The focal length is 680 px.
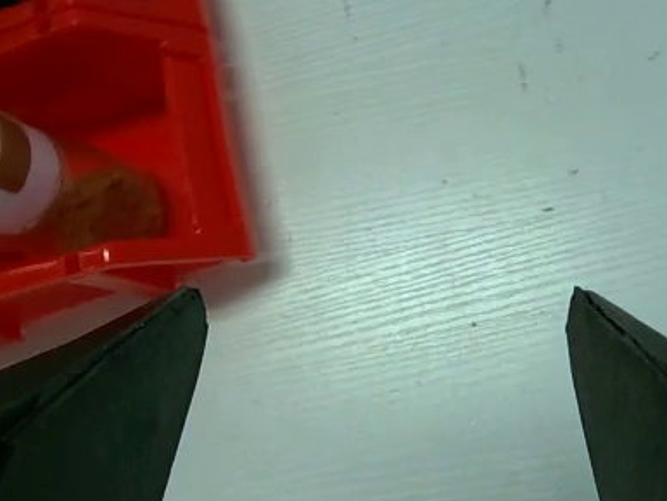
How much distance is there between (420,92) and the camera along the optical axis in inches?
13.25

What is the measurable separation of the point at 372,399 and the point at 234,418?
0.07 m

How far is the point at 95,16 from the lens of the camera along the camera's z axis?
1.043ft

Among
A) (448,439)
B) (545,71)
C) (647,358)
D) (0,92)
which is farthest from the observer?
(0,92)

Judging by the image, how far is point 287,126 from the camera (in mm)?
354

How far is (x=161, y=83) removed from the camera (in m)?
0.37

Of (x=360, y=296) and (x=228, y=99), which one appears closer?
(x=360, y=296)

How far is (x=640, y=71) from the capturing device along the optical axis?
0.31 meters

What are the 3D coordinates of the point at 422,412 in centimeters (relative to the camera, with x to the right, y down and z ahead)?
(4.1, 7.3, 30.5)

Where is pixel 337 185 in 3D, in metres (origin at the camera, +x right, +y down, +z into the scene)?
(0.003, -0.032, 0.339)

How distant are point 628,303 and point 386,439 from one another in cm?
12.5

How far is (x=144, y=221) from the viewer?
34.0 cm

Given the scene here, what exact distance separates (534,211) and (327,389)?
128 millimetres

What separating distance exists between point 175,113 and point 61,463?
0.24m

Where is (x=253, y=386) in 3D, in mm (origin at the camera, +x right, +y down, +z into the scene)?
(-37, 65, 331)

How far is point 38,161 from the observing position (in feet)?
0.92

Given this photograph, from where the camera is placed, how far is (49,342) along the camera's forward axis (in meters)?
0.37

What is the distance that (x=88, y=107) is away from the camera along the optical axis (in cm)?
37.5

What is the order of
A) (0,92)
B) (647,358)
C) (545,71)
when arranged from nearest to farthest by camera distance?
(647,358), (545,71), (0,92)

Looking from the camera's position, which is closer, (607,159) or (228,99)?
(607,159)

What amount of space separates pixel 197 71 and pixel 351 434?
0.612 ft

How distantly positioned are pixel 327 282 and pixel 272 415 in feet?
0.22

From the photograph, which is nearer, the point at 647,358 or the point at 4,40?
the point at 647,358
